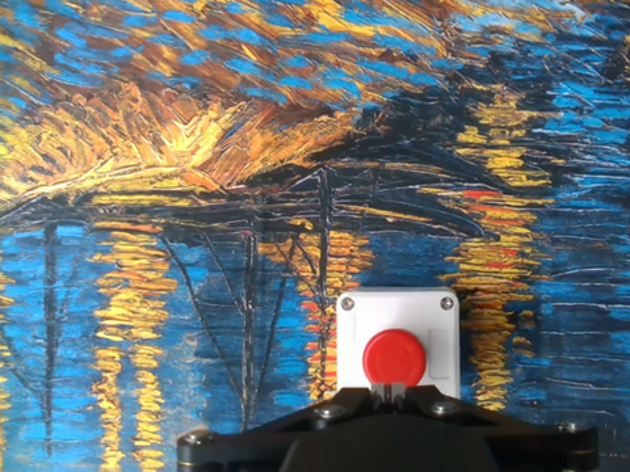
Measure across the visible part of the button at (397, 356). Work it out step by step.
Physical size ≈ 3.1 cm
Edge pixels: (364, 353), (426, 360)
Apparent size = √((426 − 364)² + (360 − 353)²) = 62 px
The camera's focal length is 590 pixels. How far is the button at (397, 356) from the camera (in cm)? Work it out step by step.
Depth = focal length × physical size ÷ apparent size = 590 × 3.1 ÷ 62 = 29.5 cm
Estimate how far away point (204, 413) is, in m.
0.386
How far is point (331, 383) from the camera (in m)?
0.382
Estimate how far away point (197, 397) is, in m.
0.387
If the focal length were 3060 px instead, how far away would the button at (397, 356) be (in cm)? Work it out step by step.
Depth = focal length × physical size ÷ apparent size = 3060 × 3.1 ÷ 62 = 153.0 cm
